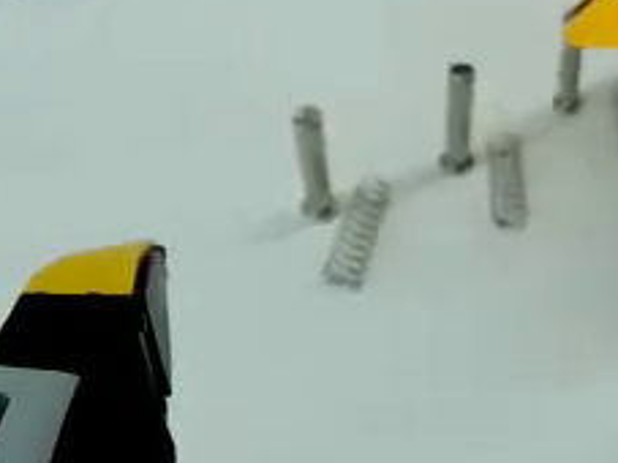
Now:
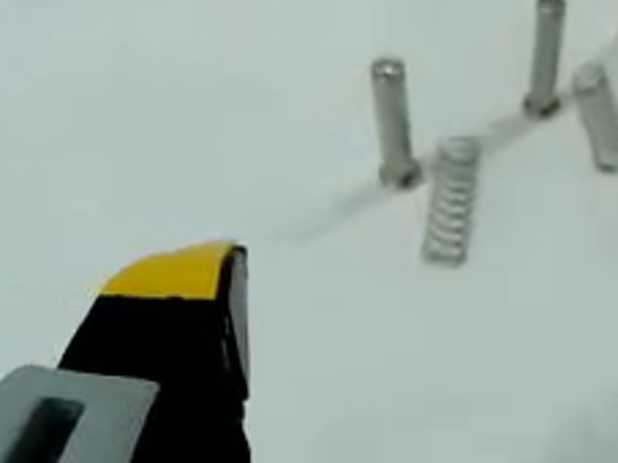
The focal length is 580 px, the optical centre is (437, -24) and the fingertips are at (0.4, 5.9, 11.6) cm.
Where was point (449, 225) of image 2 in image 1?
[351, 254]
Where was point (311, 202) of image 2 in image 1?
[247, 219]
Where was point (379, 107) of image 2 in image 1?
[301, 149]
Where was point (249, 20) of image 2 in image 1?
[216, 59]
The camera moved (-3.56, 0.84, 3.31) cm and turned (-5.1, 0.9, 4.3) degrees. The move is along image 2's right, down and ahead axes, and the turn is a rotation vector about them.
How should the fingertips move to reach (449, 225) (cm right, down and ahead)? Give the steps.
In image 1: (351, 254)
Lens distortion: too large to triangulate
Depth: about 19.9 cm
Right of the camera: about 0.4 cm
Down from the camera: about 9.1 cm
From the fingertips = (right, down, depth) - fingertips = (0.4, 9.1, 19.9) - (0.4, 5.9, 11.6) = (0.0, 3.2, 8.3) cm
Between the fingers? no
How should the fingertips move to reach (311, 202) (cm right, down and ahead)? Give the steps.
In image 1: (247, 219)
Lens distortion: too large to triangulate
Depth: about 21.2 cm
Right of the camera: about -4.9 cm
Down from the camera: about 8.9 cm
From the fingertips = (right, down, depth) - fingertips = (-4.9, 8.9, 21.2) - (0.4, 5.9, 11.6) = (-5.3, 3.0, 9.6) cm
Between the fingers? no
